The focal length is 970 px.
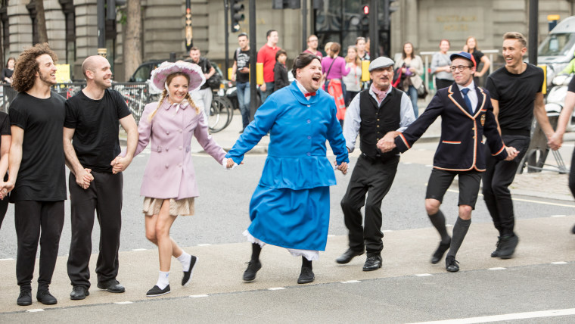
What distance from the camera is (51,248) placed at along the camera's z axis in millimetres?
6227

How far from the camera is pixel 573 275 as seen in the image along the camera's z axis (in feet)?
22.5

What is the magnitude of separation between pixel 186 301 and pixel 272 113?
1.46 meters

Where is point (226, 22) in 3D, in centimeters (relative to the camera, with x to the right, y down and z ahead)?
(-211, -483, 3353)

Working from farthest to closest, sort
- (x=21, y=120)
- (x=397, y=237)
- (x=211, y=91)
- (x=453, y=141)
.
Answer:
(x=211, y=91)
(x=397, y=237)
(x=453, y=141)
(x=21, y=120)

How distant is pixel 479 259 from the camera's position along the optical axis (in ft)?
24.8

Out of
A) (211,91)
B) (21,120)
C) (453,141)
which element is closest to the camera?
(21,120)

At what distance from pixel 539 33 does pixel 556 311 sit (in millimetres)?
31600

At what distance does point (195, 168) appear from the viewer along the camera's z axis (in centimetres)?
1409

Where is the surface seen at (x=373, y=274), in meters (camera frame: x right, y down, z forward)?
(0.62, 0.82, 7.04)

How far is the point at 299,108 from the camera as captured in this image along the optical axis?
6.80m

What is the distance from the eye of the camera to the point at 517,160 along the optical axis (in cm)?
786

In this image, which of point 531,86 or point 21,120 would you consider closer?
point 21,120

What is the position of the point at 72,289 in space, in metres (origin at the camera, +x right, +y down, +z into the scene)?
(-1.46, 0.87, 6.59)

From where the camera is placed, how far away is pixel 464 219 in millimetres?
7160

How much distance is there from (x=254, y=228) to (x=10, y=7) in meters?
46.6

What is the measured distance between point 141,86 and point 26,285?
13262mm

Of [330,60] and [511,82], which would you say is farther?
[330,60]

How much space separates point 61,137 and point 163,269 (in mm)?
1096

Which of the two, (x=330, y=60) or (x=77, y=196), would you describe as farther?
(x=330, y=60)

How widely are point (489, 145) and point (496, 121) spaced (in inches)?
7.7

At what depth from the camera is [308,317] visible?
5.75 metres

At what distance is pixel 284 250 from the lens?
8047 mm
